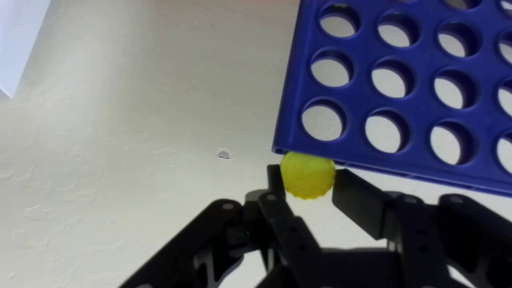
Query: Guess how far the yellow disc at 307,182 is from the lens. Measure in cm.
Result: The camera is 16.1 centimeters from the yellow disc at 307,182.
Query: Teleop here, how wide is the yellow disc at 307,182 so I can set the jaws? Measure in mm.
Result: About 30 millimeters, judging by the image.
